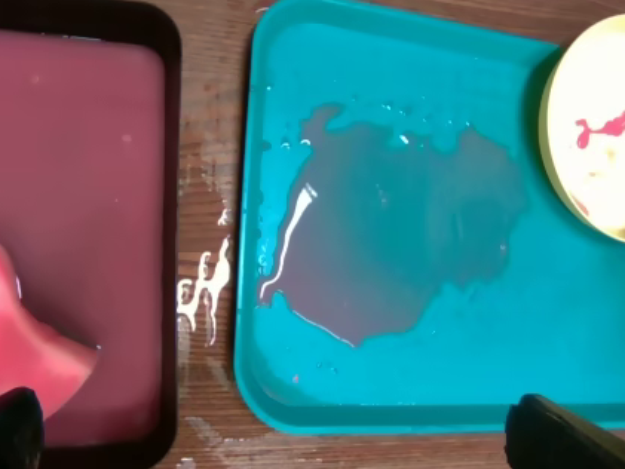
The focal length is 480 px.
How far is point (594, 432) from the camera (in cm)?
7.5
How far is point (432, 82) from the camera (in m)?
0.373
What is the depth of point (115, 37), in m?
0.310
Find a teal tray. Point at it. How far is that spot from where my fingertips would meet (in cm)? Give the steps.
Where the fingertips would meet: pixel (271, 415), depth ~ 9.5 cm
Teal tray: pixel (557, 312), depth ~ 38.1 cm
Ahead = object depth - fingertip depth = 38.1 - 9.5 = 28.6 cm
Right of the fingertips ~ 22.4 cm
Down from the fingertips ~ 2.0 cm
Total distance = sqrt(ahead**2 + right**2 + down**2) = sqrt(28.6**2 + 22.4**2 + 2.0**2) = 36.4 cm
